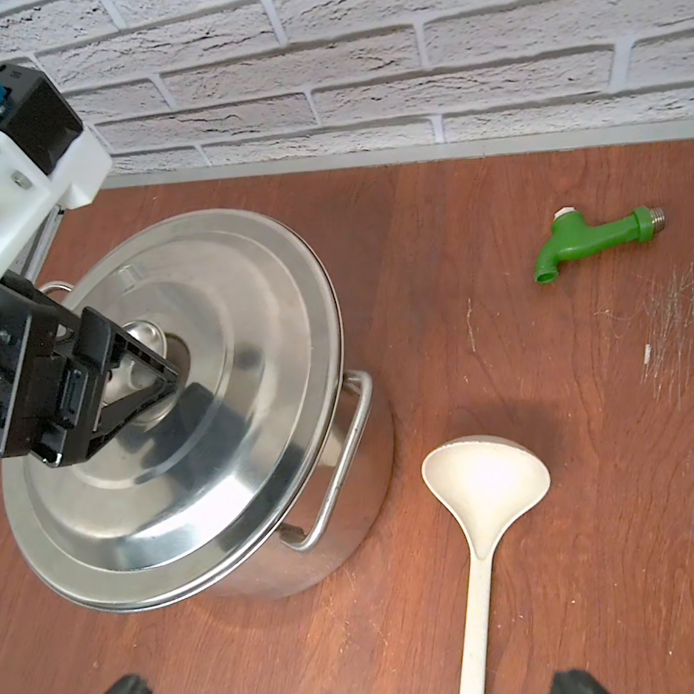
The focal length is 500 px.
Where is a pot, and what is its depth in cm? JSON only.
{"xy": [232, 492], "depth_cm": 29.0}
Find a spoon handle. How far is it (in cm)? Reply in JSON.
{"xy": [476, 617], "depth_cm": 37.4}
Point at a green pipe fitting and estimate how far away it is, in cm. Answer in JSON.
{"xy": [581, 240], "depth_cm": 43.8}
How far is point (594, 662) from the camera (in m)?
0.35
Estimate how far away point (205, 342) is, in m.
0.32
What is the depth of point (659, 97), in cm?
46.2
